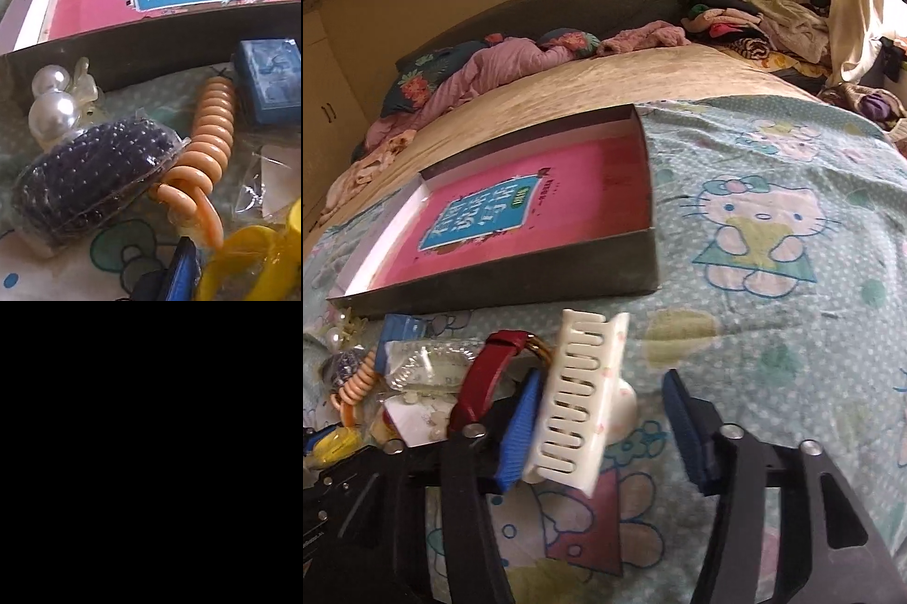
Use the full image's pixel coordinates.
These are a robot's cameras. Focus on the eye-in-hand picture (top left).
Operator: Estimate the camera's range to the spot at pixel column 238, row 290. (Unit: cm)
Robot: approximately 9.0 cm
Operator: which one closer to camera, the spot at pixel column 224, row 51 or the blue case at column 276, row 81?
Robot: the blue case at column 276, row 81
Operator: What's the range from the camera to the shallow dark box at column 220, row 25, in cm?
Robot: approximately 15.2 cm
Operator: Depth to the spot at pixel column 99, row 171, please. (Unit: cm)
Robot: approximately 11.8 cm
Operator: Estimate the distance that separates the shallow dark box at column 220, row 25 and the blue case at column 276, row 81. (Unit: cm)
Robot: approximately 4.2 cm
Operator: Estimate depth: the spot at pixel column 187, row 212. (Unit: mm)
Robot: approximately 109 mm
